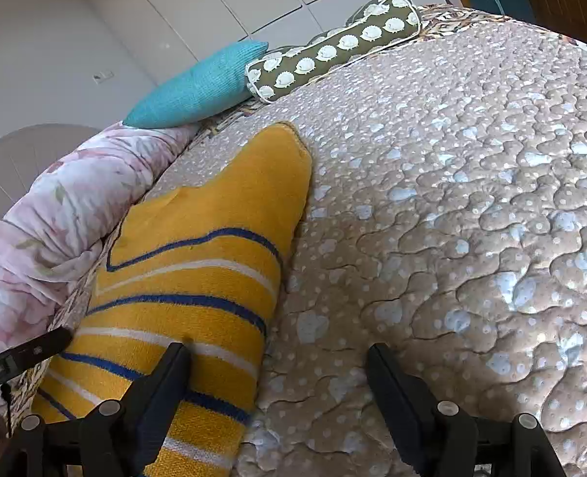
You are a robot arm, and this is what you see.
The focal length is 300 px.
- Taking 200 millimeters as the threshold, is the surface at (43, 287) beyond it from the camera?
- yes
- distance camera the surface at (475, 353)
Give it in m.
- around 0.091 meters
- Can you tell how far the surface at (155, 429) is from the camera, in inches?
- around 2.7 inches
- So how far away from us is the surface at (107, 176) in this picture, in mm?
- around 591 millimeters
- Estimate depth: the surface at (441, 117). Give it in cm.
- around 22.1 centimeters
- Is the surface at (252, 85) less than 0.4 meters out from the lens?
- no
